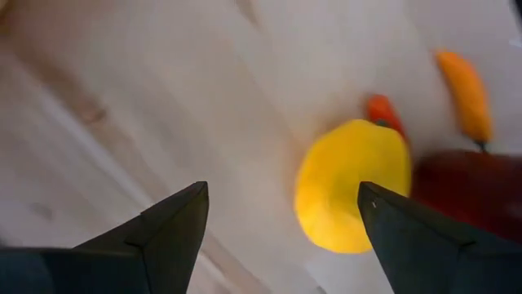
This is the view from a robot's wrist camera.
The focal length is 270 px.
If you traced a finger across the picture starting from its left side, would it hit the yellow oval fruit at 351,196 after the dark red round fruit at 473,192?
no
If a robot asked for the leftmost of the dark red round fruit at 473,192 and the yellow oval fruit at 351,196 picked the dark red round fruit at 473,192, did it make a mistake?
yes
